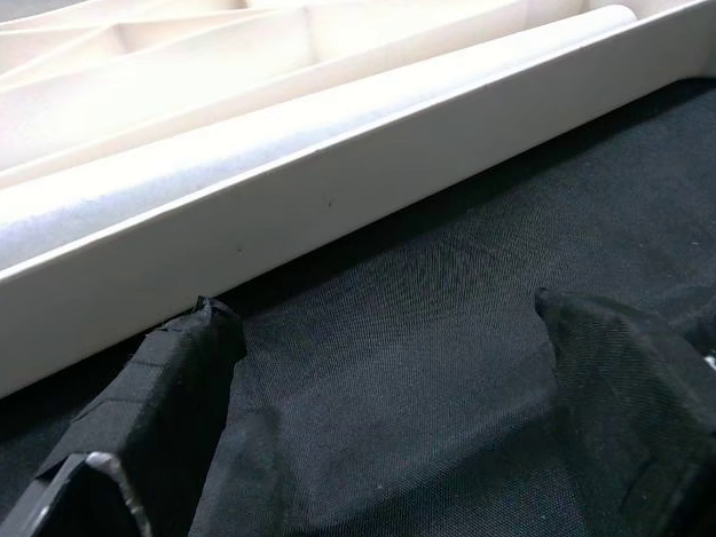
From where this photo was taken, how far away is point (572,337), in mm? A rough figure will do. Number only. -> 89
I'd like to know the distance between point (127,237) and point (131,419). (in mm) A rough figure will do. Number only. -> 58
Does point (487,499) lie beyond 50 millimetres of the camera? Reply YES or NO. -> YES.
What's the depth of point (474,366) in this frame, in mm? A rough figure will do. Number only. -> 121
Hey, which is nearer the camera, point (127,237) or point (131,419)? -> point (131,419)
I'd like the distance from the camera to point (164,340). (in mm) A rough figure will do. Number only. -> 79
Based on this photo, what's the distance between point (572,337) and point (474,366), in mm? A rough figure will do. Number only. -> 36
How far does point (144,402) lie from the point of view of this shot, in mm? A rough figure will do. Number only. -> 65
